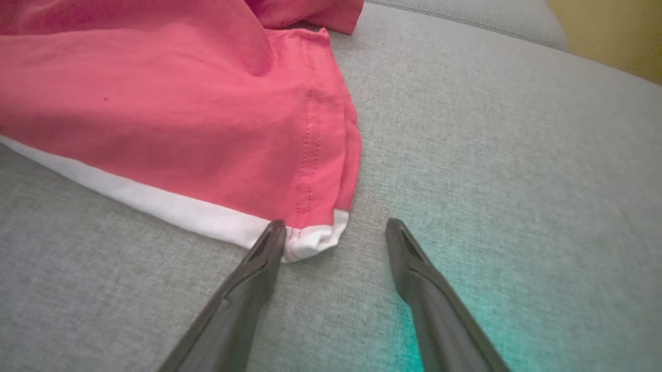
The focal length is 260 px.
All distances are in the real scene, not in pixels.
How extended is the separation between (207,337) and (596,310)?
137 mm

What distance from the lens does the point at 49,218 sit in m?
0.096

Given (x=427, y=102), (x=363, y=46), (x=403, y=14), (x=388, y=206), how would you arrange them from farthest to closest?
(x=403, y=14), (x=363, y=46), (x=427, y=102), (x=388, y=206)

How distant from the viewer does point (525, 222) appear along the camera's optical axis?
0.110m

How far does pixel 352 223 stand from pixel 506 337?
0.067m

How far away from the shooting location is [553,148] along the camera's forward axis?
14.0cm

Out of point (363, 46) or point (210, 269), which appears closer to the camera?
point (210, 269)

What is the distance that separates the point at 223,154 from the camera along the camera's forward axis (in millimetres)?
102

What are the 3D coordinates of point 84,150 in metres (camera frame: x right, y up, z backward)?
(-0.101, 0.023, -0.100)

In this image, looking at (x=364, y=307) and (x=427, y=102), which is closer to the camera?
(x=364, y=307)

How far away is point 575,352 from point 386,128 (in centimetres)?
11.9

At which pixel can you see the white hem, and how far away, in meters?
[181, 212], 0.100 meters

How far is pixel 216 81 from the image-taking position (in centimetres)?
11.5

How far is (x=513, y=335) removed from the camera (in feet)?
0.285

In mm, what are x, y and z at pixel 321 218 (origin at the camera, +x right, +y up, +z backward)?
(-4, -5, -100)

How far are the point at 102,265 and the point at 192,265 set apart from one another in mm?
33

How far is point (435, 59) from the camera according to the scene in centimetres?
18.3

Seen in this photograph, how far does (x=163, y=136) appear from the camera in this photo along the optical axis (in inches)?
3.86
